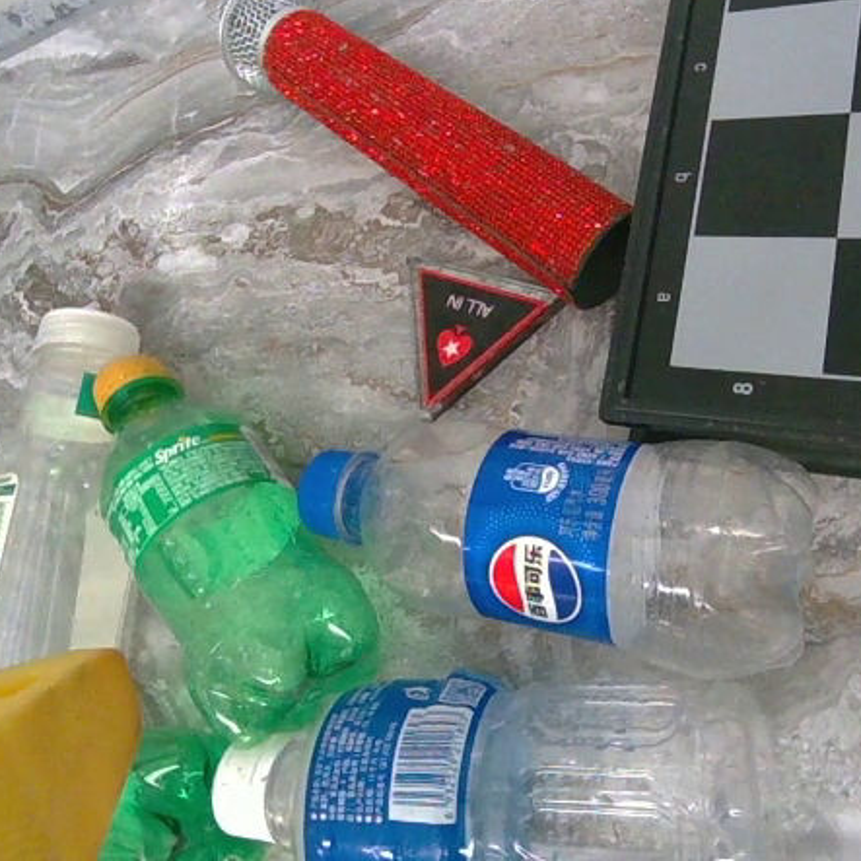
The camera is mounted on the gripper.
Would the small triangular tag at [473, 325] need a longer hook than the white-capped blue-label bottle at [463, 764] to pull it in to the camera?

yes

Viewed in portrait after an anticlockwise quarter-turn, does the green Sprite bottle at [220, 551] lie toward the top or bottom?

bottom

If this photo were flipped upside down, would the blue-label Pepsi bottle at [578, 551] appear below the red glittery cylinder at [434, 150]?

no

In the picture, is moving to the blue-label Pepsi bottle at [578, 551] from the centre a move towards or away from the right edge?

towards

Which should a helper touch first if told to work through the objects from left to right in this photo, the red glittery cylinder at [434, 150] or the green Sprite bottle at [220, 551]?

the green Sprite bottle

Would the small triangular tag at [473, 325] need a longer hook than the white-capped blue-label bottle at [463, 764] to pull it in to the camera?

yes

